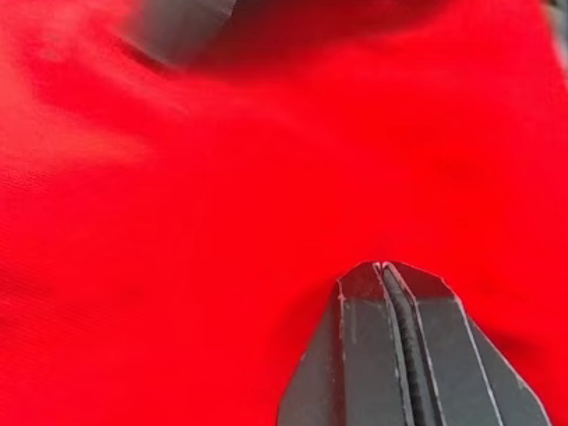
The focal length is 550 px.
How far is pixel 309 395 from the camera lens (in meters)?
0.066

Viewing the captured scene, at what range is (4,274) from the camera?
0.321ft

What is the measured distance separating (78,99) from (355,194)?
0.062 metres

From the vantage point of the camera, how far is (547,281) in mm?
91

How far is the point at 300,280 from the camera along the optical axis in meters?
0.099

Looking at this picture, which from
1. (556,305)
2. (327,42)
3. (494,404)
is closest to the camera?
(494,404)

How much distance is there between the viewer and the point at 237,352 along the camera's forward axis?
0.094 m

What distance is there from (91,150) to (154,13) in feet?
0.112

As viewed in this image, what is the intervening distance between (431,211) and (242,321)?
0.043 m

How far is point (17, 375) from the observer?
92 millimetres

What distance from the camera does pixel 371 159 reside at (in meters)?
0.113

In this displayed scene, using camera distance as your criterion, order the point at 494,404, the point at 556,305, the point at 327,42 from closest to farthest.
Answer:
the point at 494,404 → the point at 556,305 → the point at 327,42

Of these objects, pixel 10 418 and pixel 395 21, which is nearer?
pixel 10 418

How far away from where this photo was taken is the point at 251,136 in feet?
0.381

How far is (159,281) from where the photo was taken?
3.95 inches

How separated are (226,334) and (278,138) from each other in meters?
0.043

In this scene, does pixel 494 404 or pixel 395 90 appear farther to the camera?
pixel 395 90

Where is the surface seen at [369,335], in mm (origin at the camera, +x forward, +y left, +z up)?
(69, -11, -16)

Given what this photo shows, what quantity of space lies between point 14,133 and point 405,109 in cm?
8.0

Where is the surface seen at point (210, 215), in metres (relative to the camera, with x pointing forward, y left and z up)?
(0.106, 0.014, -0.001)

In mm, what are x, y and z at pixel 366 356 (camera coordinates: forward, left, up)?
(66, -10, -18)

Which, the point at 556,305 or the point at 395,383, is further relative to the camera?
the point at 556,305

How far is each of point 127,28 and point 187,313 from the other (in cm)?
6.9
